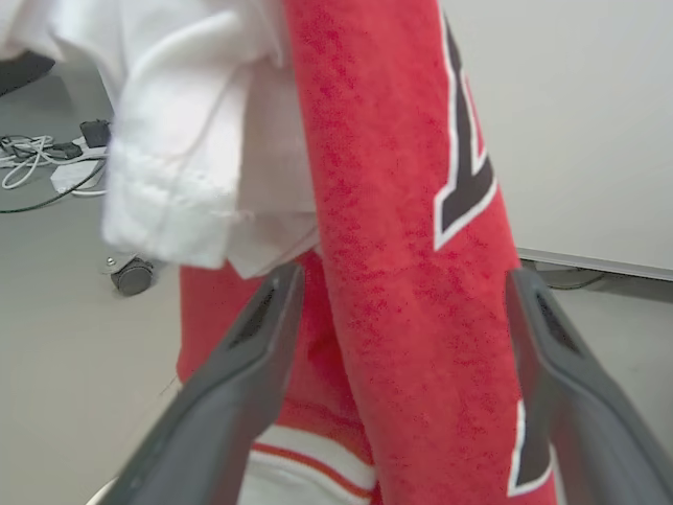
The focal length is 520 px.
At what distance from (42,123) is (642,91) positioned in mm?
1580

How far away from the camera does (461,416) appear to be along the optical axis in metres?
0.119

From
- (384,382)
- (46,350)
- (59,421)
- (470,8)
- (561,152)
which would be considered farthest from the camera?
(46,350)

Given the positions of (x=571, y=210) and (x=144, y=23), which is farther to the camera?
(x=571, y=210)

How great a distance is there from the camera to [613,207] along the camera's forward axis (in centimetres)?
64.8

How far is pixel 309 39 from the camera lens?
0.089 meters

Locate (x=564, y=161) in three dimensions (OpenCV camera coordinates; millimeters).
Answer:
(299, -121, 640)

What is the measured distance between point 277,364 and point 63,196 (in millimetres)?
1277

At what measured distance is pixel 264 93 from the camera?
0.100 metres

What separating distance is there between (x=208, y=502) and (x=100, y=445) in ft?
2.303

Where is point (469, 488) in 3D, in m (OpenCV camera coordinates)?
(0.033, 0.060, 0.124)

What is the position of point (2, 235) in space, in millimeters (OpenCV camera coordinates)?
(-671, -34, 1111)

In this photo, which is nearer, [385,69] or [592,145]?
[385,69]

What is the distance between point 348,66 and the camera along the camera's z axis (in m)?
0.091

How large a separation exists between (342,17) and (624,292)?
815 mm

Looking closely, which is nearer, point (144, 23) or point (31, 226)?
point (144, 23)

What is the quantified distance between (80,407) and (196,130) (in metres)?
0.756

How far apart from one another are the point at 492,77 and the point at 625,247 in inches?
12.13

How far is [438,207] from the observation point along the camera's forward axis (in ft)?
0.345

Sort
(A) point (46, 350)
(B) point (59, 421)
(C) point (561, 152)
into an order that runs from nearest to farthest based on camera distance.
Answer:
(C) point (561, 152)
(B) point (59, 421)
(A) point (46, 350)

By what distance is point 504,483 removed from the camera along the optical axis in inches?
4.86

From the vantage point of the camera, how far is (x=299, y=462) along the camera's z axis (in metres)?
0.151

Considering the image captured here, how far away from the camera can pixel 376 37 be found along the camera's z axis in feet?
0.299
